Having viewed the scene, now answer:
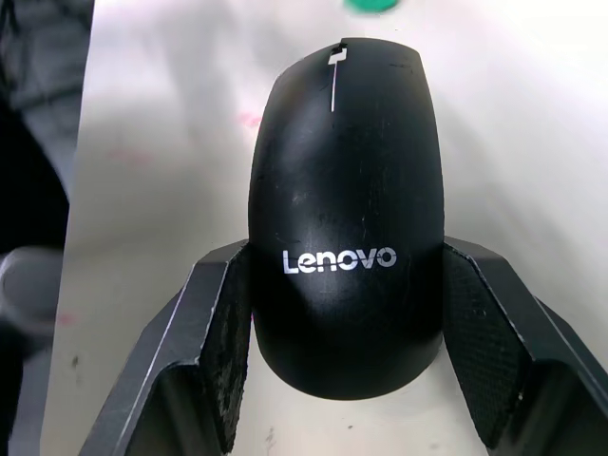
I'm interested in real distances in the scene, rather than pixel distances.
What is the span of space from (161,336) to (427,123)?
3.25 inches

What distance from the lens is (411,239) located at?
0.083m

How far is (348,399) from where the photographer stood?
87mm

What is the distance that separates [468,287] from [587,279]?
0.360 ft

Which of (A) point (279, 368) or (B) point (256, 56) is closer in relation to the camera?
(A) point (279, 368)

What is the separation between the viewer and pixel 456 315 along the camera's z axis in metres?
0.078

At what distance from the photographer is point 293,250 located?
84 mm

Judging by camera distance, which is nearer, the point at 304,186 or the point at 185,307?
the point at 185,307

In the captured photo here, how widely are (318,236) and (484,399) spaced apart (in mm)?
44

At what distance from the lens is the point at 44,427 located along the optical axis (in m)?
0.156

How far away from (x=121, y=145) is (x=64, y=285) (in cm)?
8.9

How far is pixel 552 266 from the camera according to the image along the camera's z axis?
15.0cm

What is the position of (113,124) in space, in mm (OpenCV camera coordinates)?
(-123, -65, 237)

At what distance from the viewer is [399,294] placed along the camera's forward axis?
81mm

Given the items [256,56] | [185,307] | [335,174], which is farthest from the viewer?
[256,56]

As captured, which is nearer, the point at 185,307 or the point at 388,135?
the point at 185,307

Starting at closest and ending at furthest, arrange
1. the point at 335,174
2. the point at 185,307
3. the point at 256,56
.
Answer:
the point at 185,307
the point at 335,174
the point at 256,56

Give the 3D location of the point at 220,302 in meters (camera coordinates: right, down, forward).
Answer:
(-0.015, 0.014, 0.066)

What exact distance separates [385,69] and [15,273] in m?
0.368

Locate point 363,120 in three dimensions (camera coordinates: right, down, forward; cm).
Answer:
(1.4, -2.6, 9.1)

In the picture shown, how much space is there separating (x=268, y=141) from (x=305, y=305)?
0.150 ft

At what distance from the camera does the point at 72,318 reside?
0.177 m

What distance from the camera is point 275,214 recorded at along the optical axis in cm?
8.9
